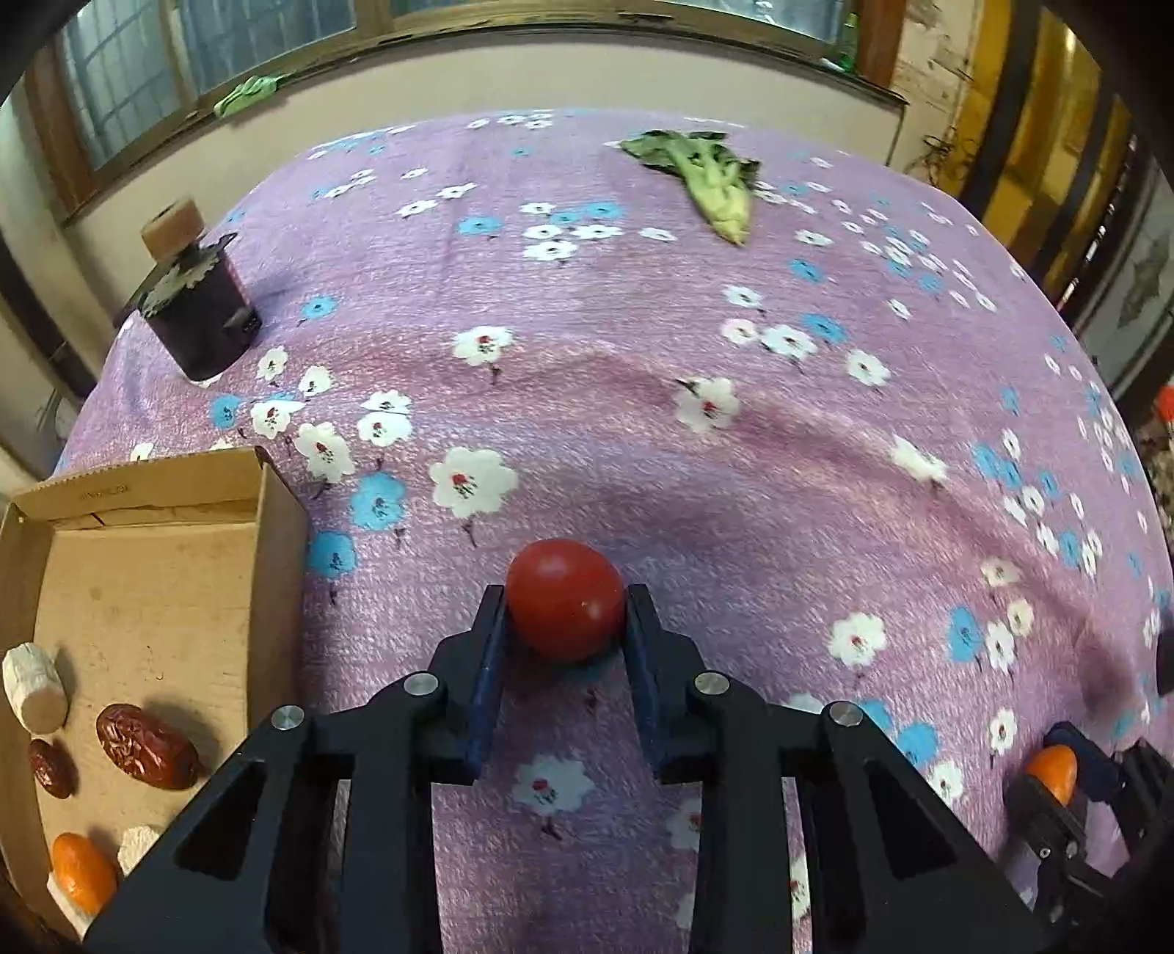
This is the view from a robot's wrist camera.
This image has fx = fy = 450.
Weighing the leafy green vegetable against the red tomato for camera distance, the nearer is the red tomato.
Measured from the camera, the cardboard box is 0.112 m away.
Measured across, the red tomato comes to 0.030 m.
As far as I can tell, the purple floral cloth is 0.153 m from the camera.
